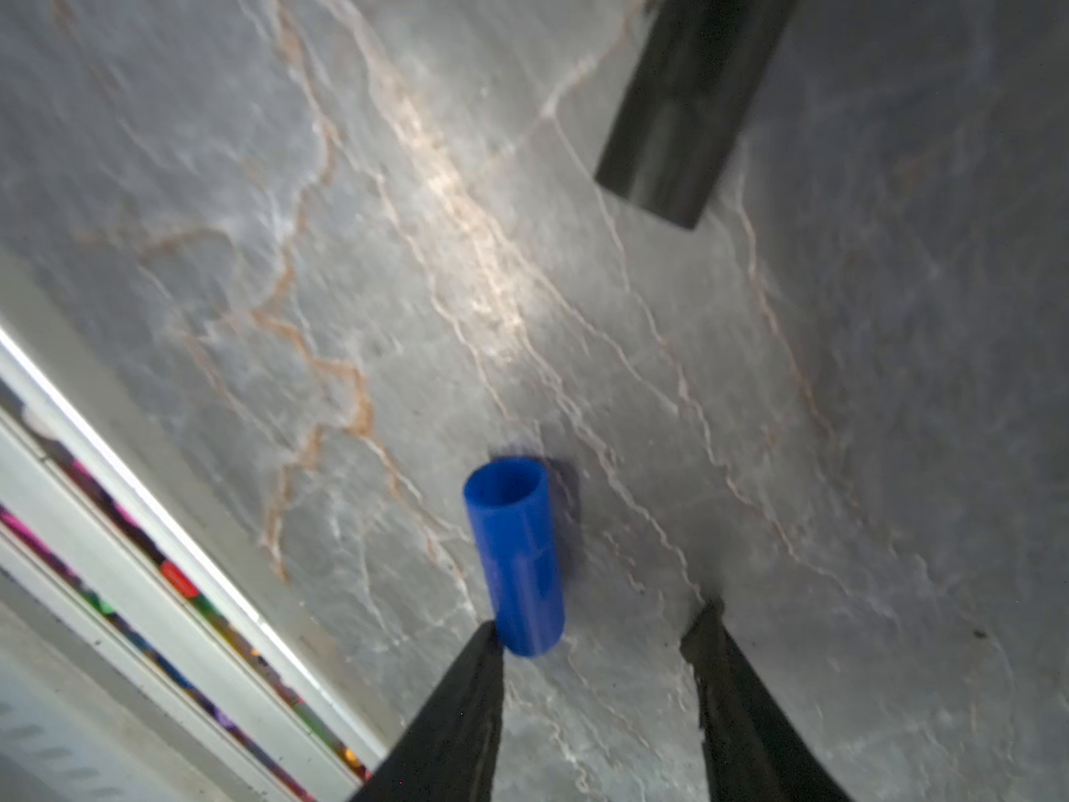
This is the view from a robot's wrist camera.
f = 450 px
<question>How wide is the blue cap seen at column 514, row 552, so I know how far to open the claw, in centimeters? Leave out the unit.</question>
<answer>1.4</answer>
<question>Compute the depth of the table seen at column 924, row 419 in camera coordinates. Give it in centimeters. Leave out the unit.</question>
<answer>7.1</answer>
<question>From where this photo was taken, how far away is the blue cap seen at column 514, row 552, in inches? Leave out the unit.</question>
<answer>3.0</answer>
